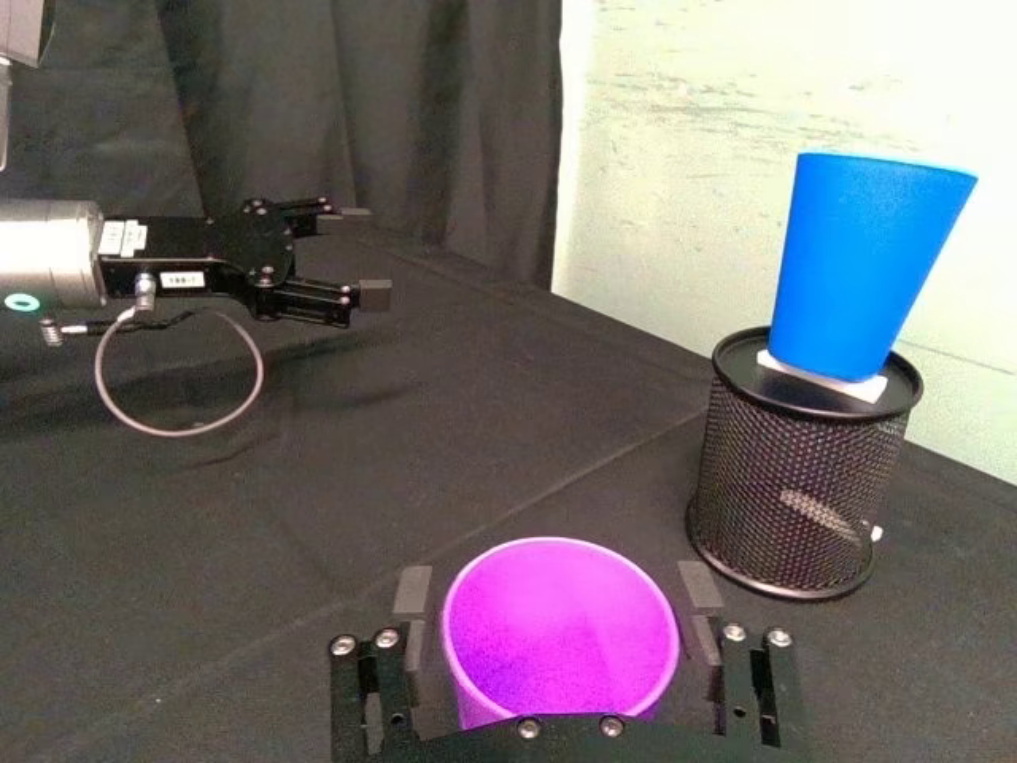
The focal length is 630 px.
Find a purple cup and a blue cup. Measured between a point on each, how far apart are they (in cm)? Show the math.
Purple cup: pixel (560, 628), depth ≈ 17.1 cm
Blue cup: pixel (858, 263), depth ≈ 22.9 cm
Difference across the image ≈ 16.0 cm
Depth difference = 22.9 - 17.1 = 5.8 cm
Distance = sqrt(difference across the image^2 + depth difference^2) = sqrt(16.0^2 + 5.8^2) = 17.0 cm
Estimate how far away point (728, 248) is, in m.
0.792
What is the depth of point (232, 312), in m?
0.575
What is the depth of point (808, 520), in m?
0.260
